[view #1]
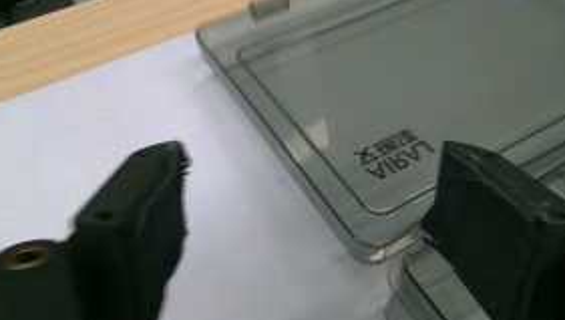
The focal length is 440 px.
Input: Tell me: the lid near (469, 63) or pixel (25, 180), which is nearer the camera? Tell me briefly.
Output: Pixel (25, 180), I think.
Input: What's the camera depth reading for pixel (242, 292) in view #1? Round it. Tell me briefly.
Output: About 15 centimetres from the camera.
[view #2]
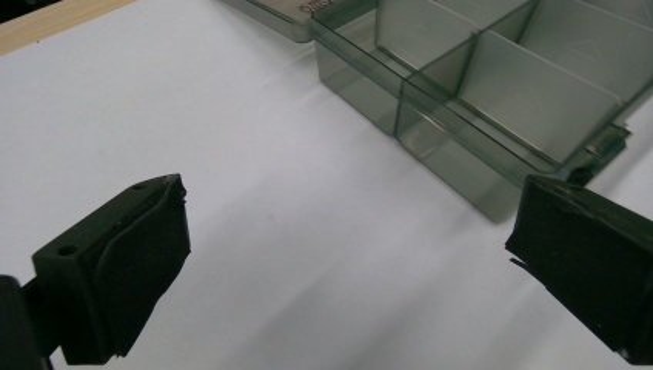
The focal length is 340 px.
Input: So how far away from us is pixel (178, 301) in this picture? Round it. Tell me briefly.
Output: Somewhere near 13 centimetres.
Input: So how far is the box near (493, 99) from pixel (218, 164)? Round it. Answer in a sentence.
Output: They're about 14 centimetres apart.
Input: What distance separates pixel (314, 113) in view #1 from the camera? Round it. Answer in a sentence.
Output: The camera is 20 centimetres from pixel (314, 113) in view #1.
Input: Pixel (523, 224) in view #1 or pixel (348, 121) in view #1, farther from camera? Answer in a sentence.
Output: Pixel (348, 121) in view #1 is the farther one.
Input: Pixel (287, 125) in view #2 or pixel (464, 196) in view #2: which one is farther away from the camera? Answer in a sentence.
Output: Pixel (287, 125) in view #2 is the more distant one.
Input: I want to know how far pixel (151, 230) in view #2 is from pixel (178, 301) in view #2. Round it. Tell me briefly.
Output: roughly 7 centimetres
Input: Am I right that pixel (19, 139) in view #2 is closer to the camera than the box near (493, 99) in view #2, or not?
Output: No
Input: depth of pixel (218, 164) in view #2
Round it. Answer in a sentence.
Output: I'd estimate 17 centimetres.
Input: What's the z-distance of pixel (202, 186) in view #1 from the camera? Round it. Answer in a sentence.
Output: It's 18 centimetres away.
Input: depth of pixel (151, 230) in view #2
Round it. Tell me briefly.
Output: Depth: 7 centimetres.
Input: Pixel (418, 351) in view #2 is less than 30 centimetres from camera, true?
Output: Yes
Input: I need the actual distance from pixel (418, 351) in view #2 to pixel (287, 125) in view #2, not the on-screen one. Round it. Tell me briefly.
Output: Somewhere around 12 centimetres.
